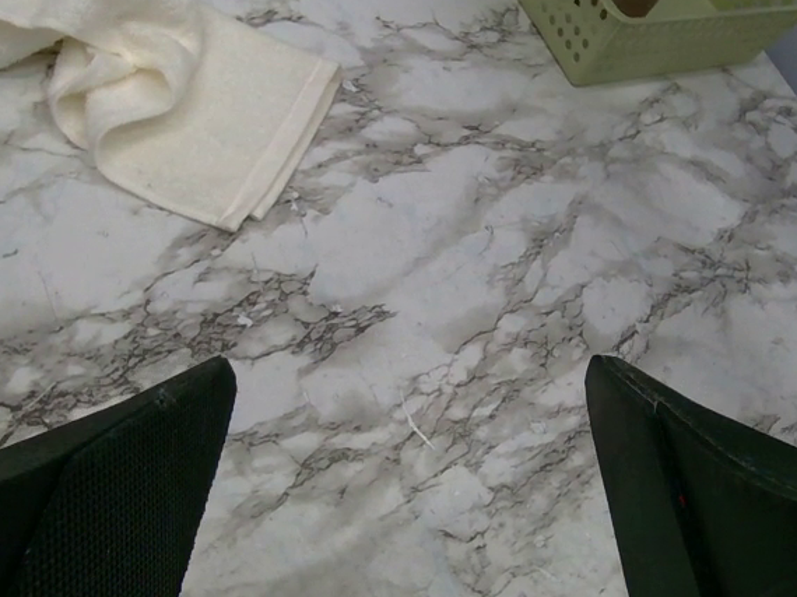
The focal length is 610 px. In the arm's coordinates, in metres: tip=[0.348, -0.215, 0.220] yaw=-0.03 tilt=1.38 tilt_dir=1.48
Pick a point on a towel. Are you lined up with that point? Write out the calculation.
Towel: at (192, 101)
Going straight down, the gripper lands at: (294, 502)
Gap right in the image ~ -0.094 m
Gap up in the image ~ 0.242 m
Image right, in the arm's axes = (cos(yaw), sin(yaw)) = (cos(-0.03), sin(-0.03)) = (1.000, -0.030)
Image up, in the arm's axes = (-sin(yaw), cos(yaw)) = (0.030, 1.000)
Move = gap right * image right + gap up * image up = -0.094 * (1.000, -0.030) + 0.242 * (0.030, 1.000) = (-0.087, 0.245) m
Target = tip + move = (0.348, -0.215) + (-0.087, 0.245) = (0.261, 0.030) m
Distance to move = sqrt((-0.087)**2 + 0.245**2) = 0.260 m
Lined up (within 0.02 m)? 0.260 >= 0.02, so no
